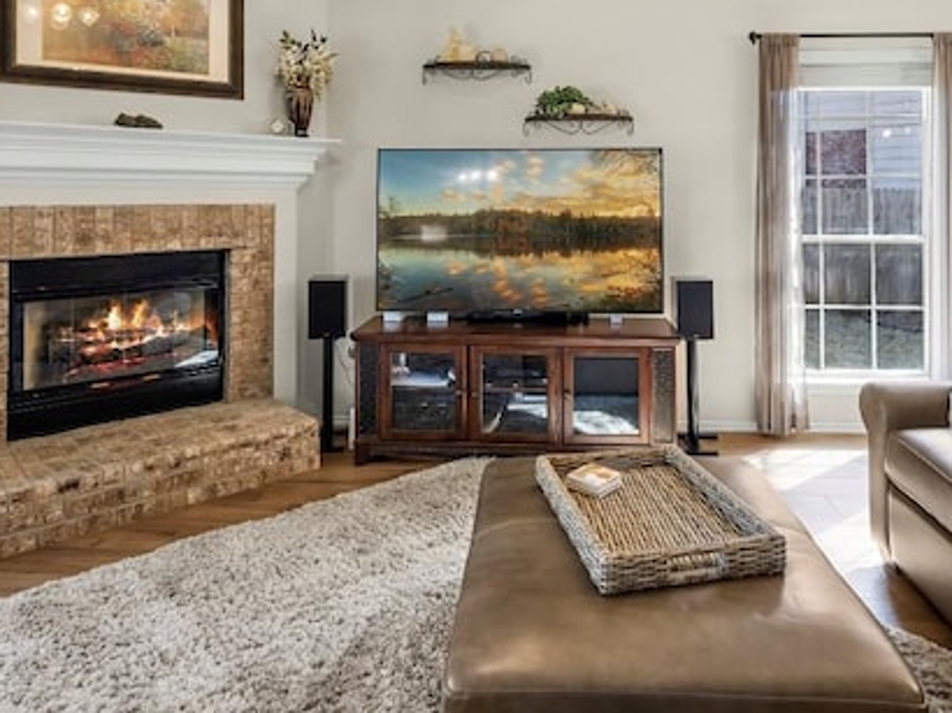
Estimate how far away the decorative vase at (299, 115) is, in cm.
389.6
